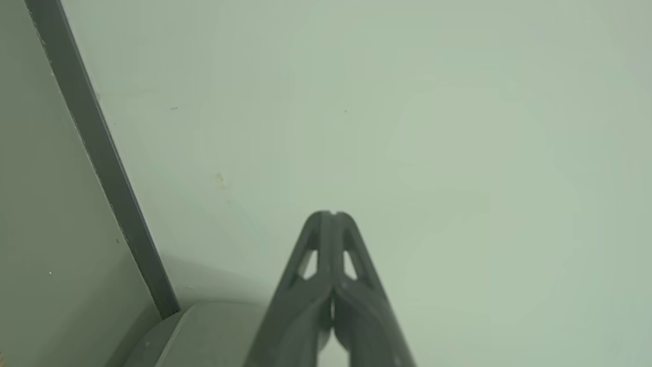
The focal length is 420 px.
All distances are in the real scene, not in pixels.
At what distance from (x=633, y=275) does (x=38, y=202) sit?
3.073 feet

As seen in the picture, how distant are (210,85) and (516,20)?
422 millimetres

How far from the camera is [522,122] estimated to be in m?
0.590

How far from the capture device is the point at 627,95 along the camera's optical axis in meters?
0.550

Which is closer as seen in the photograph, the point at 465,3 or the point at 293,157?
the point at 465,3

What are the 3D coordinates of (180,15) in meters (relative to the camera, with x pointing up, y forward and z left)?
(0.230, 0.587, 0.198)

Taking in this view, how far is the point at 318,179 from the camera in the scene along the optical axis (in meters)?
0.675

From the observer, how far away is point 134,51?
618mm

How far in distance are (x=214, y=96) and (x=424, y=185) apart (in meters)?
0.346

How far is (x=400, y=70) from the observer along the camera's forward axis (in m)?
0.586

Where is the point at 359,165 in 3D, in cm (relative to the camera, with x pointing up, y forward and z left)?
(2.7, 65.5, -5.3)

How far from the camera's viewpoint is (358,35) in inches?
22.59

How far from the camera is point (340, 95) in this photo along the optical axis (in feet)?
2.009

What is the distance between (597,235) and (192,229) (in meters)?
0.669

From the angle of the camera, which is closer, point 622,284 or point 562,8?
point 562,8

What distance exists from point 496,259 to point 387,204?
0.678 ft

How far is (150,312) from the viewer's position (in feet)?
2.824

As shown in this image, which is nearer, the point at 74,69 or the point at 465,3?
the point at 465,3

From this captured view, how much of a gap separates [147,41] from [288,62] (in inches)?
8.10

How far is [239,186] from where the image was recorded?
2.285ft

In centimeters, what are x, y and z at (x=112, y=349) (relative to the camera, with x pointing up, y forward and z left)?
(-30.0, 73.6, 38.7)
